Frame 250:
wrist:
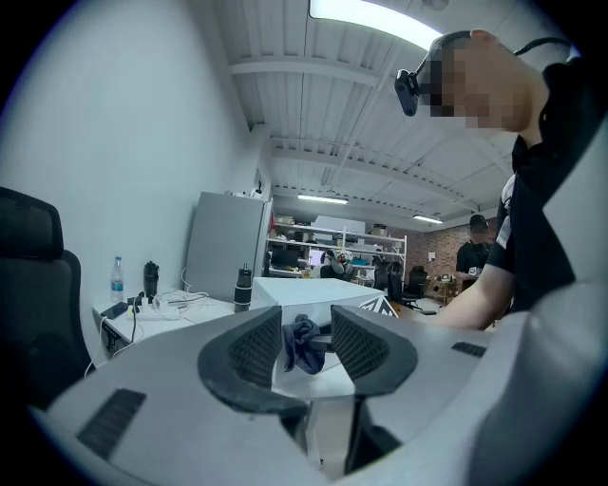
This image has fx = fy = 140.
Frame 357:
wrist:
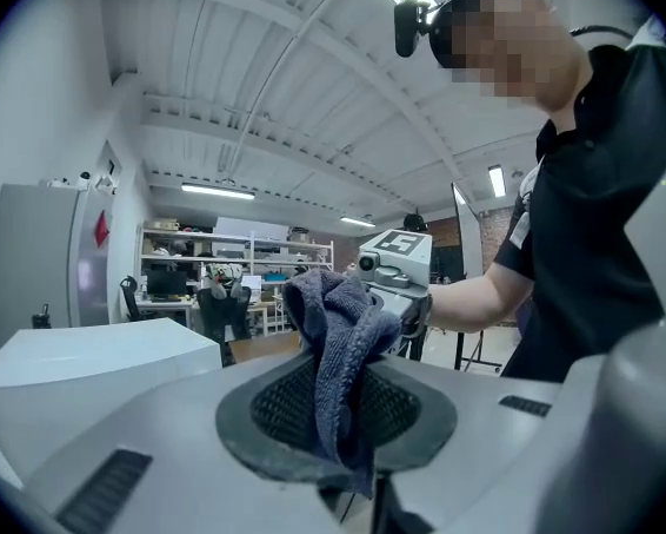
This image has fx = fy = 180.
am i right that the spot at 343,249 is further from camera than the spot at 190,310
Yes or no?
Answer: Yes.
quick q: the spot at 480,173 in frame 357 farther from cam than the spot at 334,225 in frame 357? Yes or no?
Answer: No.
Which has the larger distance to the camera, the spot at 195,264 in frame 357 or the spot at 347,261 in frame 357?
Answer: The spot at 347,261 in frame 357.
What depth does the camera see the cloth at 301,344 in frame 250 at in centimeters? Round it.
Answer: 29 cm.
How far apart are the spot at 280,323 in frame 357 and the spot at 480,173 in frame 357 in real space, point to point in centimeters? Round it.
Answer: 457 cm.
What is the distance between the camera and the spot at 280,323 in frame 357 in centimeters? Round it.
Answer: 330 cm.
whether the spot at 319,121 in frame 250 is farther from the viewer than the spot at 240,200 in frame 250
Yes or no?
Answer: Yes.
